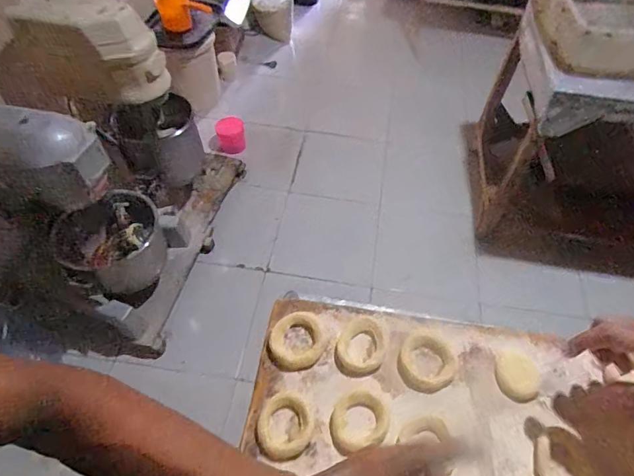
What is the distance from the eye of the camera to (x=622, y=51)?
1038mm

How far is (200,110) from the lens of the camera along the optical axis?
1.75 meters

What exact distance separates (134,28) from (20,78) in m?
0.36

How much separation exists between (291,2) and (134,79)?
1603 millimetres

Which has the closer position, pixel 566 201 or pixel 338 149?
pixel 566 201

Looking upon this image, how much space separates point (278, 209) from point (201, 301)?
0.51 metres

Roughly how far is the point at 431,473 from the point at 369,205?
1.64m

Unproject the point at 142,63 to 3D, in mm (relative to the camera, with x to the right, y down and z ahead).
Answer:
(-458, -459, 1102)

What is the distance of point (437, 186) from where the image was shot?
1.83 m

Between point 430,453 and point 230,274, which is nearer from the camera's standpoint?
point 430,453

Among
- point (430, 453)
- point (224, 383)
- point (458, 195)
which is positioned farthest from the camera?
point (458, 195)

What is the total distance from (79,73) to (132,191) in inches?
13.81

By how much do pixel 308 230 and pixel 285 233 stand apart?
104 millimetres

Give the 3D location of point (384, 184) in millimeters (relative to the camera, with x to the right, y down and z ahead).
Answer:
(319, -251, 1928)

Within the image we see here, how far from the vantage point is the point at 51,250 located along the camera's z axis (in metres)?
1.15

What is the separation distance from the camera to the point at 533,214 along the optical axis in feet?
5.42

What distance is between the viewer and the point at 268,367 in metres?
0.46

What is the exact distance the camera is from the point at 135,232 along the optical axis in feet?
4.30

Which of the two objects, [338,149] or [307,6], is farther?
[307,6]

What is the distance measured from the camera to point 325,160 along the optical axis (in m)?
1.99

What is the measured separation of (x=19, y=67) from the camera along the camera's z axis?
3.718ft

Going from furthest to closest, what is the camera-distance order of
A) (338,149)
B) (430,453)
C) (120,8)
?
(338,149), (120,8), (430,453)

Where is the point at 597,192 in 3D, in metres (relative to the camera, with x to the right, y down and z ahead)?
(1.080, -0.174, 1.533)
